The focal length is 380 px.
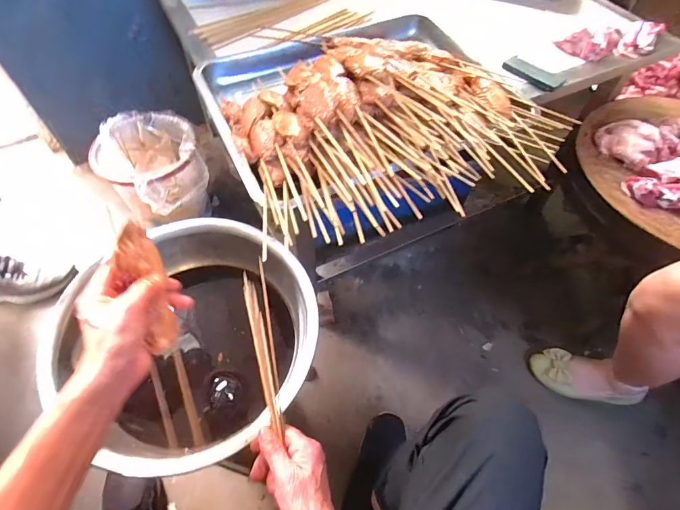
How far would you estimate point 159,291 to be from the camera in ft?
1.354

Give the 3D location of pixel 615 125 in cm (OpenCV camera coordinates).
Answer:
(53.2, -25.0, 74.2)

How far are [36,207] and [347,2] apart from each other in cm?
104.8

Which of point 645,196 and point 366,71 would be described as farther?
point 645,196

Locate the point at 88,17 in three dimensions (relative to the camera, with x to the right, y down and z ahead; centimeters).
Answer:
(-64.2, -60.6, 97.9)

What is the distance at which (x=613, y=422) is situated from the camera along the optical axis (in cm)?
81.4

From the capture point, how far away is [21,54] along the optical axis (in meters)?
0.961

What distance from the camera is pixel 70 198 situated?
1.189 metres

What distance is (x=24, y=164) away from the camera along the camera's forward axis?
3.876 ft

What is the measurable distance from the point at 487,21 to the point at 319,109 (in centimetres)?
55.5

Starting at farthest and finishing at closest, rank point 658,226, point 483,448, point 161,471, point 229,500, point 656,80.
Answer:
point 656,80 > point 229,500 > point 658,226 > point 161,471 > point 483,448

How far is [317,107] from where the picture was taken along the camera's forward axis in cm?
44.1

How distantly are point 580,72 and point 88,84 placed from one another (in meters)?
1.192

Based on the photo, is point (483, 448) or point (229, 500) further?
point (229, 500)

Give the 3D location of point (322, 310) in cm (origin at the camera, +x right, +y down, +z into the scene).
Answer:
(-4.5, 13.9, 95.6)

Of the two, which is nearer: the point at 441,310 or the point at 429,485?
the point at 429,485

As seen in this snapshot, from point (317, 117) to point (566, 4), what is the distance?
2.356 ft

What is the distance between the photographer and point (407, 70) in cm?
48.5

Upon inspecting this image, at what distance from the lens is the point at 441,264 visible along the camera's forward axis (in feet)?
3.324

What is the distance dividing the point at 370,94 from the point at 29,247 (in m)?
1.150

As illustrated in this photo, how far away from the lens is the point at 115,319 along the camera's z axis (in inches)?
14.42

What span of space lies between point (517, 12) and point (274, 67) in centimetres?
53.2

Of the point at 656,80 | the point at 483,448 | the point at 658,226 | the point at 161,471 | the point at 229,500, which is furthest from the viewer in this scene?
the point at 656,80
